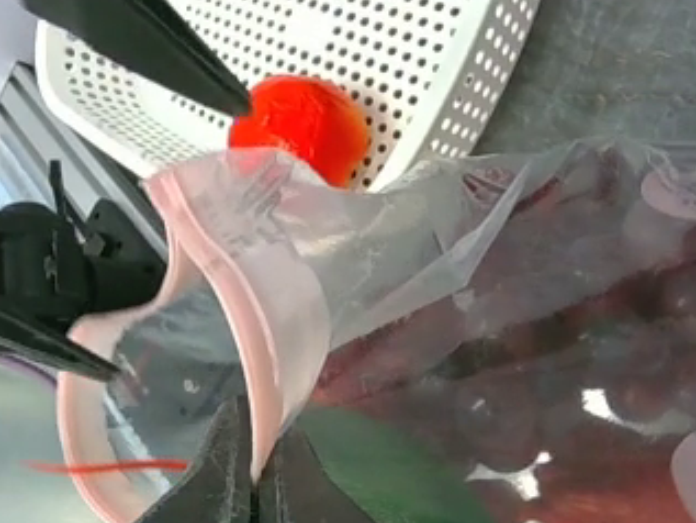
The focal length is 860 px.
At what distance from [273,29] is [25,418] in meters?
0.382

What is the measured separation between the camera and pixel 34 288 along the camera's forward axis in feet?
1.627

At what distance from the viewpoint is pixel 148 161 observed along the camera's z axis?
1.686 feet

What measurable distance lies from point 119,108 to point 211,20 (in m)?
0.091

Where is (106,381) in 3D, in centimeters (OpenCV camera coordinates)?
(-6.2, 3.1, 21.4)

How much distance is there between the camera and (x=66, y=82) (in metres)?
0.601

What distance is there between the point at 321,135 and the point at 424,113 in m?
0.091

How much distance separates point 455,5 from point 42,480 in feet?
1.569

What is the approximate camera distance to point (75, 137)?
2.339ft

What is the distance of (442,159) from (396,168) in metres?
0.044

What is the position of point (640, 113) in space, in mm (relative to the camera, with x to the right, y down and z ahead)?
(139, -70, 428)

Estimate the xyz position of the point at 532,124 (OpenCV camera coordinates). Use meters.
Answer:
(0.095, -0.071, 0.461)

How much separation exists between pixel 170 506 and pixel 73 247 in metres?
0.456

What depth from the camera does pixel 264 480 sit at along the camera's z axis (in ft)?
0.347

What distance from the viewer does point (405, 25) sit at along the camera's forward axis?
0.513 m

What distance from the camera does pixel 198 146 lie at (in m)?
0.590

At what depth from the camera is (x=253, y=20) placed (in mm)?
592

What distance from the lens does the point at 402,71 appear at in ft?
1.672
